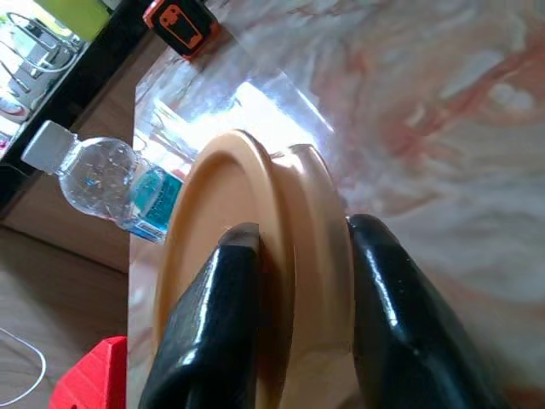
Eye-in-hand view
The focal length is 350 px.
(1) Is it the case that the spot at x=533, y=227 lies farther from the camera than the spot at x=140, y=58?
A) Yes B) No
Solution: B
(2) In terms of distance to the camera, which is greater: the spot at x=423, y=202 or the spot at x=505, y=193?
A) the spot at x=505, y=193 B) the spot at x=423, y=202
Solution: B
